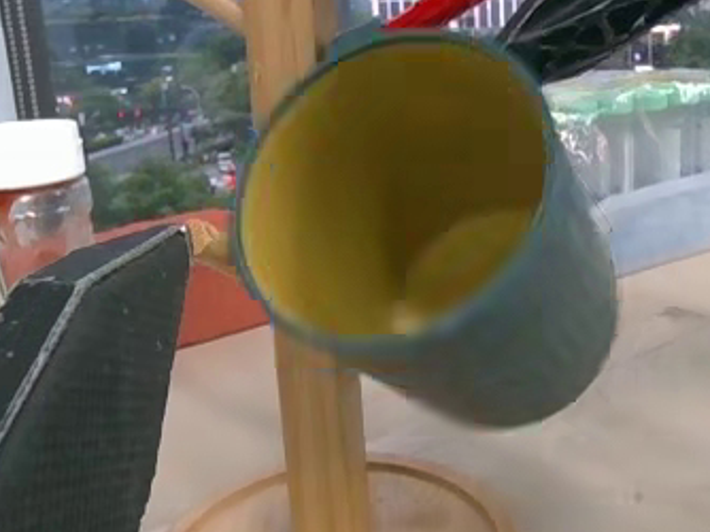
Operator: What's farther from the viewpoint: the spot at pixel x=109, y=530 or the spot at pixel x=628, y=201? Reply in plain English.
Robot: Between the spot at pixel x=109, y=530 and the spot at pixel x=628, y=201, the one lying at greater depth is the spot at pixel x=628, y=201.
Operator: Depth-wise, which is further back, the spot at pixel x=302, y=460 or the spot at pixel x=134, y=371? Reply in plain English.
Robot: Between the spot at pixel x=302, y=460 and the spot at pixel x=134, y=371, the greater distance from the camera belongs to the spot at pixel x=302, y=460.
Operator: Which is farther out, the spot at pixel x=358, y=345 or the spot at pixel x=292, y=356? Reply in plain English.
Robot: Of the spot at pixel x=358, y=345 and the spot at pixel x=292, y=356, the camera is farther from the spot at pixel x=292, y=356.
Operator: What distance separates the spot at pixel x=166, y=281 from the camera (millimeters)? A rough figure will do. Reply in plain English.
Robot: In camera coordinates, the spot at pixel x=166, y=281 has a depth of 95 millimetres.
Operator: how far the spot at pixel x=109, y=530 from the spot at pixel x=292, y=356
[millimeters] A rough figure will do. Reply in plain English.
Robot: The segment joining the spot at pixel x=109, y=530 and the spot at pixel x=292, y=356 has a length of 167 millimetres.
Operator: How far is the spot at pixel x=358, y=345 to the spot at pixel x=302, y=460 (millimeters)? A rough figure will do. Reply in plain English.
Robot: The estimated distance from the spot at pixel x=302, y=460 to the spot at pixel x=358, y=345 is 102 millimetres.
